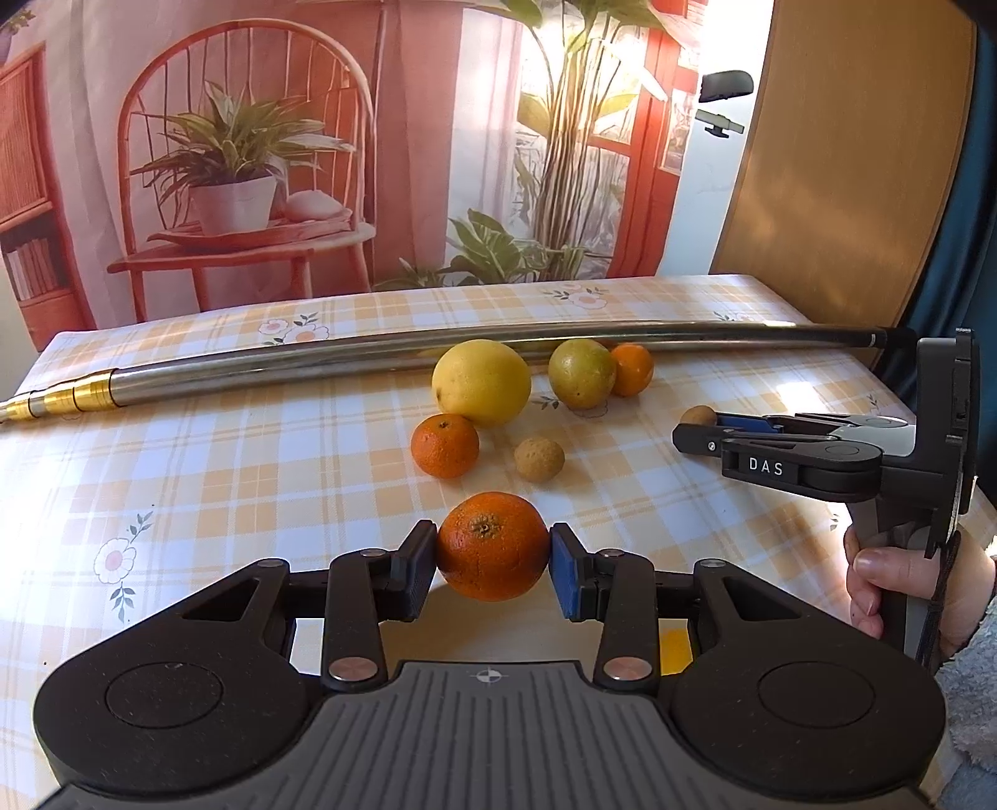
[request] Where along the depth axis is the large orange seen at (493, 544), counting from the camera (centimeters)?
[reply] 12.3 cm
[request] Jaw opening for the yellow fruit seen at (479, 381) (centimeters)?
[reply] 5.9 cm
[request] How wide is the small brown round fruit seen at (538, 457) from the gripper's point of view (centimeters)?
[reply] 2.8 cm
[request] Say the depth of the yellow fruit seen at (479, 381). In centimeters, please.
[reply] 26.5 cm
[request] I'm curious how wide the large orange seen at (493, 544) is. In centimeters, please.
[reply] 3.2 cm
